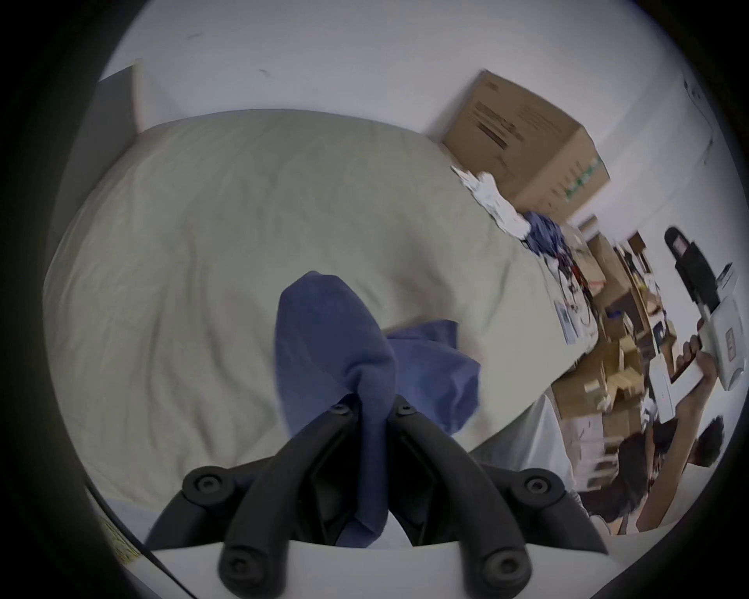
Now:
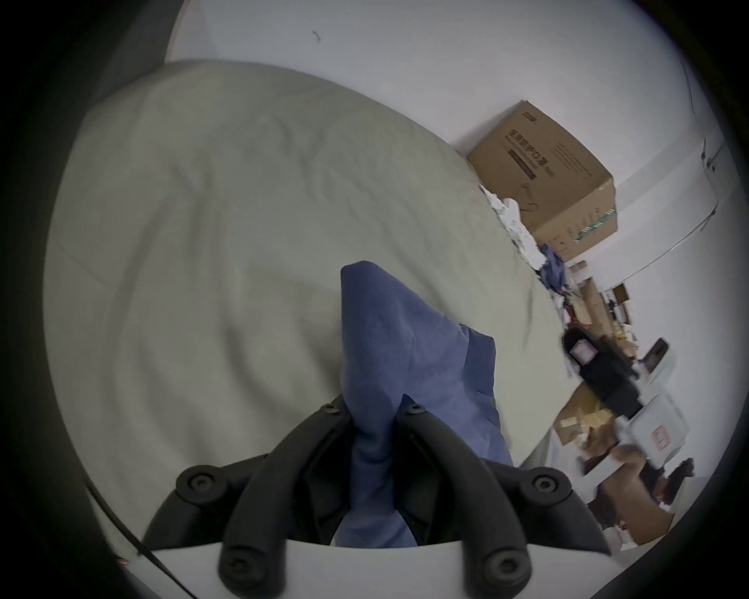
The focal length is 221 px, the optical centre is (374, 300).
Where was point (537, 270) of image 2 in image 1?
[522, 239]
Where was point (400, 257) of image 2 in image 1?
[348, 267]
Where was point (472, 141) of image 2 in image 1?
[443, 123]
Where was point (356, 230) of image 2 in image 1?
[307, 254]
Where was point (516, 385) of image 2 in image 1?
[489, 361]
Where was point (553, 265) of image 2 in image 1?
[542, 230]
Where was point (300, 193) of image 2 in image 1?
[260, 236]
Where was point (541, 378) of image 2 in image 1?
[528, 350]
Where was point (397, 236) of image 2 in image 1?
[345, 248]
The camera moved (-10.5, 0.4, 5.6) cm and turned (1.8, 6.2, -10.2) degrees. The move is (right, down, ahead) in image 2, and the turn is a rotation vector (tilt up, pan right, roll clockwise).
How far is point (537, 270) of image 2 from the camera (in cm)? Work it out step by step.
Match in image 1: (522, 239)
Lens distortion: too large to triangulate
Depth by eye ≈ 68.7 cm
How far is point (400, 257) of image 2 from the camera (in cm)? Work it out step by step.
Match in image 1: (348, 267)
Lens distortion: small
Without the rotation = (348, 267) rotated by (-1.8, -6.2, 10.2) degrees = (329, 267)
Parallax in x = 329 − 400 = -71 px
Pixels from centre = 329 − 374 = -45 px
Depth = (focal length × move right − pixels from centre × move ahead) / parallax = (221 × (-10.5) − (-45) × 5.6) / (-71) = (-2320.5 − (-252)) / (-71) = -2068.5 / (-71) = 29.1 cm
